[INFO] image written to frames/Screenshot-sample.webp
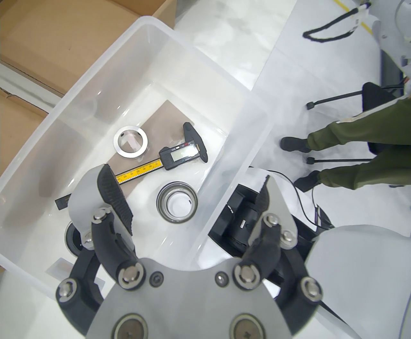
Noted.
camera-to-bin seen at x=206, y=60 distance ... 175 mm
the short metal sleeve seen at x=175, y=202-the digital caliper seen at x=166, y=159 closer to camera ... the short metal sleeve
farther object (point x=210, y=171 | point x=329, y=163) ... point x=329, y=163
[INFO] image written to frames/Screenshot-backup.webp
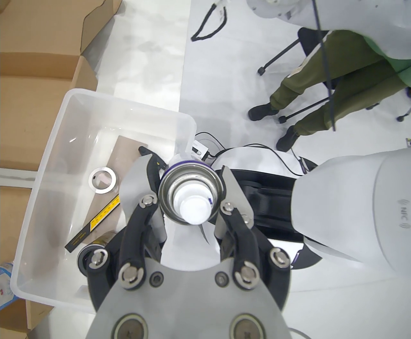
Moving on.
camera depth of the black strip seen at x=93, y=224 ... 270 mm
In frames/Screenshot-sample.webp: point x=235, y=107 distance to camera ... 221 mm
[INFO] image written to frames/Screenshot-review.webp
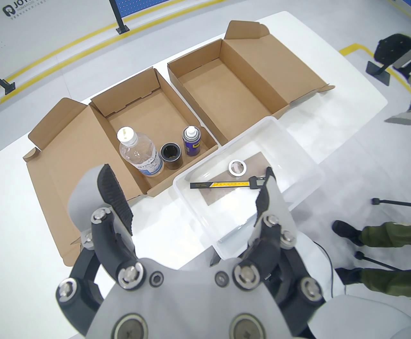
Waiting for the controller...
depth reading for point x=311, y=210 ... 1113 mm
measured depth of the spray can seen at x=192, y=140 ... 354 mm
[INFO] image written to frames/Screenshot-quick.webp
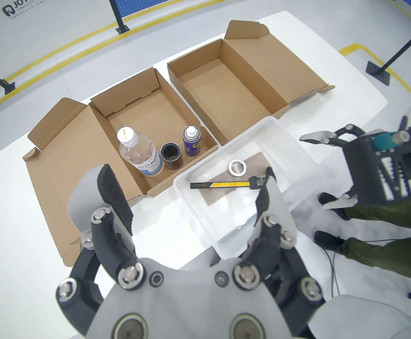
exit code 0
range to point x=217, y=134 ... 429 mm
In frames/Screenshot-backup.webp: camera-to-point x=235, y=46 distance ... 1295 mm
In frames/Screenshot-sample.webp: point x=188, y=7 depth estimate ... 280 mm
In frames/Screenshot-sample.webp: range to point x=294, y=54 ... 1251 mm
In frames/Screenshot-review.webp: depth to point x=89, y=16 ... 1507 mm
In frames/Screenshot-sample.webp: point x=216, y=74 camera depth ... 184 mm
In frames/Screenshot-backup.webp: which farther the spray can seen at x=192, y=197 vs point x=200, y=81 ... point x=200, y=81
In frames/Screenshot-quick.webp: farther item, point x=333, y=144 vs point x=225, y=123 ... point x=225, y=123
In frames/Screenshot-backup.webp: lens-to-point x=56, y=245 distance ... 249 mm
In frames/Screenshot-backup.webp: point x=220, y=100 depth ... 1191 mm
